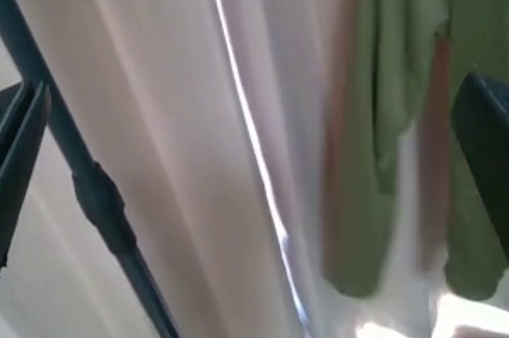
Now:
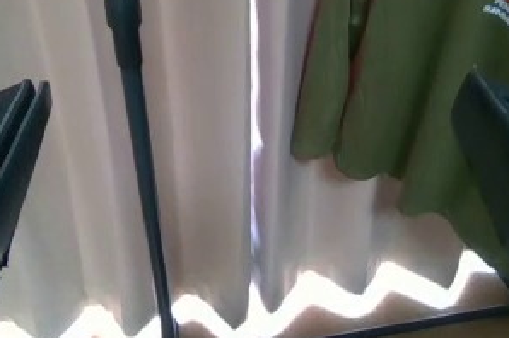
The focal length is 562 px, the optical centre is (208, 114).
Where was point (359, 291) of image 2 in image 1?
[426, 337]
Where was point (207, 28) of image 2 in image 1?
[202, 137]
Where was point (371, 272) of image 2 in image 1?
[433, 314]
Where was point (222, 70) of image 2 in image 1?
[228, 174]
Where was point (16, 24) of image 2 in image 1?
out of view
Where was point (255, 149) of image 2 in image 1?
[281, 238]
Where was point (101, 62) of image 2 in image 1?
hidden
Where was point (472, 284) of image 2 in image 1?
out of view
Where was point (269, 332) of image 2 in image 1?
out of view
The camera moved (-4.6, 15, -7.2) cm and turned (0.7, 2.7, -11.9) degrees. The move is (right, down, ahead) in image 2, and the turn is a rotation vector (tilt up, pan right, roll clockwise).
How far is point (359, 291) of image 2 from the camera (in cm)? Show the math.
In image 1: (426, 337)
Lens distortion: small
Without the rotation = (426, 337) rotated by (-0.7, -2.7, 11.9) degrees = (347, 379)
Parallax in y = 379 - 291 = 88 px
Pixels from centre = 379 - 114 = 265 px
Depth = (focal length * move down - pixels from centre * move ahead) / parallax = (562 * 15 - 265 * (-7.2)) / 88 = (8430 - (-1908)) / 88 = 10338 / 88 = 117.5 cm
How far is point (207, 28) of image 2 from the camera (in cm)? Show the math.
In image 1: (202, 137)
Lens distortion: small
Without the rotation = (202, 137) rotated by (-0.7, -2.7, 11.9) degrees = (170, 139)
Parallax in y = 139 - 28 = 111 px
Pixels from centre = 139 - 114 = 25 px
Depth = (focal length * move down - pixels from centre * move ahead) / parallax = (562 * 15 - 25 * (-7.2)) / 111 = (8430 - (-180)) / 111 = 8610 / 111 = 77.6 cm
